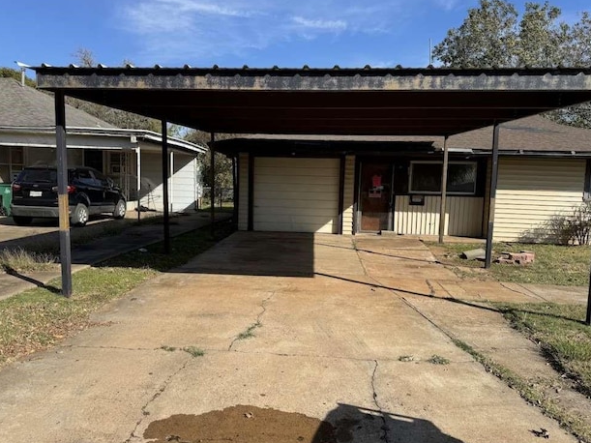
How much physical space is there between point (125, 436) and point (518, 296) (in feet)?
19.3

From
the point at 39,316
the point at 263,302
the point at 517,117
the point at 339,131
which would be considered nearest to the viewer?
the point at 39,316

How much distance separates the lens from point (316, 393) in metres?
3.51

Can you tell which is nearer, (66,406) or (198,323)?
(66,406)

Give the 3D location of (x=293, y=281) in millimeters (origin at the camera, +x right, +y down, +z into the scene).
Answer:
(-31, 984, 7301)

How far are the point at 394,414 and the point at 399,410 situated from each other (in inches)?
3.2

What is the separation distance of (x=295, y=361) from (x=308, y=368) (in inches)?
6.8

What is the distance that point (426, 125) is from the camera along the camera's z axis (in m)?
9.47

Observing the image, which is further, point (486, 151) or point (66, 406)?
point (486, 151)

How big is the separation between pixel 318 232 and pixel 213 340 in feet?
29.2

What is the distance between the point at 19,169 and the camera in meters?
17.4

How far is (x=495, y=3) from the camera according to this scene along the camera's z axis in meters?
32.7

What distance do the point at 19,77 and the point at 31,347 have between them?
144ft

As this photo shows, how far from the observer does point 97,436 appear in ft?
9.38

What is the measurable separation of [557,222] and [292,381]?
11.7 meters

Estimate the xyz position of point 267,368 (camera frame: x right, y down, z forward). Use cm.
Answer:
(-25, 129, 395)

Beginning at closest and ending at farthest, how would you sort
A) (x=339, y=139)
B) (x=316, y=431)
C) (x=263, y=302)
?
(x=316, y=431), (x=263, y=302), (x=339, y=139)

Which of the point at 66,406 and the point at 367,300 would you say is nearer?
the point at 66,406

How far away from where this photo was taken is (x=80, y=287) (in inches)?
250

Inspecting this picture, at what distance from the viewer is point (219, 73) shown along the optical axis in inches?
204

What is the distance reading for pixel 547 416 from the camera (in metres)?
3.24

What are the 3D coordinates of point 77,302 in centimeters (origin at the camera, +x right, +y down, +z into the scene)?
(-276, 102, 569)

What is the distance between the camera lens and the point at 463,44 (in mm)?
34423
